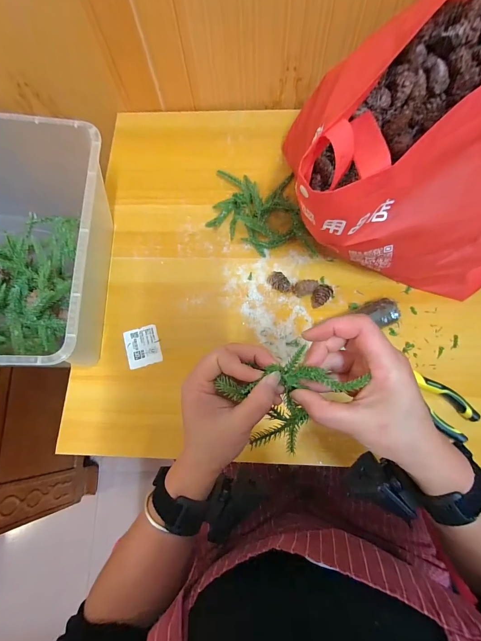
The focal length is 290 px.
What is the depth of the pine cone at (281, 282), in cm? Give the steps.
Endpoints: (267, 282), (290, 282)
Actual span: about 3.4 cm
Span in pixels = 290 - 267 = 23 px
Depth = focal length * actual span / span in pixels = 290 * 3.4 / 23 = 42.9 cm
